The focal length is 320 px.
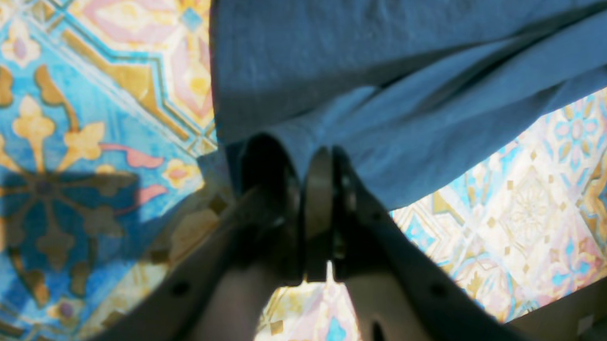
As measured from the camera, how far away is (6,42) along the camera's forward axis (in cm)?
12.0

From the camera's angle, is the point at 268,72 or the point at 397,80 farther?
the point at 397,80

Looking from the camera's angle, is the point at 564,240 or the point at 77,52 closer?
the point at 77,52

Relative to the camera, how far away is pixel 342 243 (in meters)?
0.096

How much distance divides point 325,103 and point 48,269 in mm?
138

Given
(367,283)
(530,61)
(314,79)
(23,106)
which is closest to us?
(367,283)

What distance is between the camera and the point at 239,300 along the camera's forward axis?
2.97 inches

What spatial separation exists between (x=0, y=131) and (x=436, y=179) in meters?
0.207

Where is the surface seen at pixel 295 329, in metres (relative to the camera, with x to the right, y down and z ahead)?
(-0.004, 0.089, 0.174)

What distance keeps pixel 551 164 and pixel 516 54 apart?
0.110m

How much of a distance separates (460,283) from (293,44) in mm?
198

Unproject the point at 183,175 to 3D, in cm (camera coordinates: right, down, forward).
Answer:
(-5.4, 0.2, 14.6)

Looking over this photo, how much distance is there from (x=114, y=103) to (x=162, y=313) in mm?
106

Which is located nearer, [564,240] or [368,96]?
[368,96]

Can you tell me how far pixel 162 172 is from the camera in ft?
0.466

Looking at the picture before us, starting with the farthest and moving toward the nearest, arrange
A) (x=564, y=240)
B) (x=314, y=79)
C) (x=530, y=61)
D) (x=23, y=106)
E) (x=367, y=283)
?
(x=564, y=240)
(x=530, y=61)
(x=314, y=79)
(x=23, y=106)
(x=367, y=283)

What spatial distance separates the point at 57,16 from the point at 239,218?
0.110 m

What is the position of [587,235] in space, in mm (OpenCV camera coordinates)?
(274, 62, 289)

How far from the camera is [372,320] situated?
80 mm

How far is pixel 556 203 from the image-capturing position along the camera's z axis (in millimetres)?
265

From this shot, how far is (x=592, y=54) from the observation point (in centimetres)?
23.2

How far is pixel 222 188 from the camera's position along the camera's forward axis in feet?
0.499

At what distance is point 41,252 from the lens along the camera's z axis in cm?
12.7
